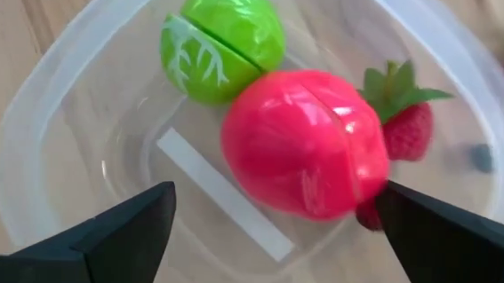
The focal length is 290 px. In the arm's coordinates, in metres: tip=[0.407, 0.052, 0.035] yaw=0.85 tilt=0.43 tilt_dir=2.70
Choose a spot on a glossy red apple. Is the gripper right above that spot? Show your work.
Glossy red apple: pixel (304, 151)
Where the gripper would land: (280, 193)
Gap right in the picture ≈ 0.008 m
Gap up in the picture ≈ 0.015 m
Picture right, in the arm's axes = (cos(yaw), sin(yaw)) = (cos(0.85), sin(0.85)) = (0.660, 0.751)
Picture up, in the arm's axes = (-sin(yaw), cos(yaw)) = (-0.751, 0.660)
Move = gap right × picture right + gap up × picture up = 0.008 × (0.660, 0.751) + 0.015 × (-0.751, 0.660) = (-0.006, 0.016) m
New position = tip + move = (0.407, 0.052) + (-0.006, 0.016) = (0.401, 0.068) m
Length of the move = √((-0.006)² + 0.016²) = 0.017 m
Lined up (within 0.02 m)? 0.017 < 0.02, so yes
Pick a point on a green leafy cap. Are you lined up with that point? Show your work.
Green leafy cap: pixel (391, 93)
Where the gripper would land: (280, 193)
Gap right in the picture ≈ 0.049 m
Gap up in the picture ≈ 0.042 m
Picture right, in the arm's axes = (cos(yaw), sin(yaw)) = (cos(0.85), sin(0.85)) = (0.660, 0.751)
Picture up, in the arm's axes = (-sin(yaw), cos(yaw)) = (-0.751, 0.660)
Move = gap right × picture right + gap up × picture up = 0.049 × (0.660, 0.751) + 0.042 × (-0.751, 0.660) = (0.001, 0.065) m
New position = tip + move = (0.407, 0.052) + (0.001, 0.065) = (0.408, 0.117) m
Length of the move = √(0.001² + 0.065²) = 0.065 m
Lined up (within 0.02 m)? 0.065 ≥ 0.02, so no
